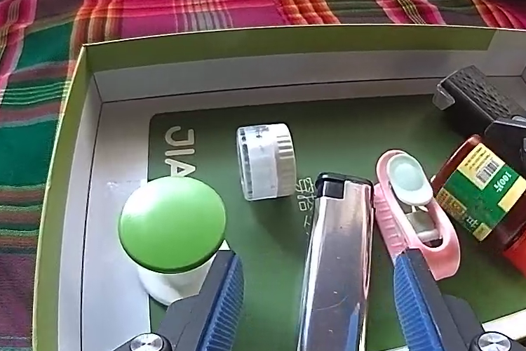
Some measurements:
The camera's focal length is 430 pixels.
To put a marker next to the brown red-capped bottle at x=499, y=207 on the side farthest from the small white jar at x=266, y=158, should it go on the left or right of the brown red-capped bottle at x=499, y=207 in the photo? right
Trimming the picture from its left side, which would disappear sooner: the brown red-capped bottle at x=499, y=207 or the silver lighter? the silver lighter
Between the shallow green-rimmed box at x=85, y=165 and the image centre, which has the larger pixel x-coordinate, the centre or the object? the centre
To check whether a tray fits between them, you run a ruler from the green-capped white jar at x=173, y=228 toward the small white jar at x=266, y=158. Which way in the picture does it point, left or right? right
With sorted(objs, key=lambda o: -o.x), would the shallow green-rimmed box at x=85, y=165 appear before or after a detection at the image's centre column? after
If tape were laid horizontally from the left edge of the picture, which would it reach using less tape, the green-capped white jar at x=173, y=228 or the silver lighter? the green-capped white jar
